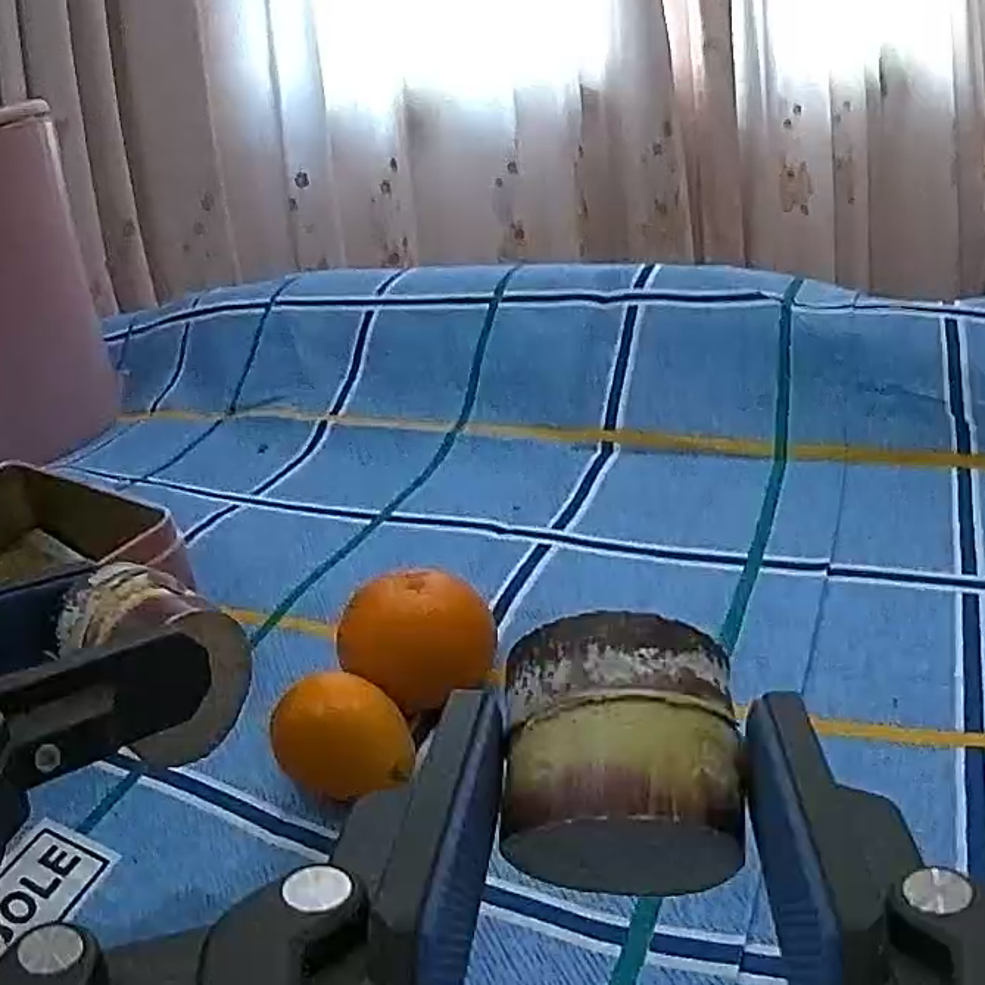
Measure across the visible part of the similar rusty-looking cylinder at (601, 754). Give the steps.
Physical size ≈ 3.0 cm
Edges: (505, 756), (741, 752)
Size in pixels = √((741 - 505)² + (756 - 752)²) = 236 px
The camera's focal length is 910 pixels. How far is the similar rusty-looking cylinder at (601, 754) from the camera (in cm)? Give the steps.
Distance from the camera = focal length × physical size / size in pixels = 910 × 3.0 / 236 = 11.6 cm
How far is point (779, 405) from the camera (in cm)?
38.8
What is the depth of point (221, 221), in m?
1.05
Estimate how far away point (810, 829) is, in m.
0.09
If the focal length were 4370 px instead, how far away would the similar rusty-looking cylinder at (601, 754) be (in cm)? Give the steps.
Distance from the camera = focal length × physical size / size in pixels = 4370 × 3.0 / 236 = 55.6 cm
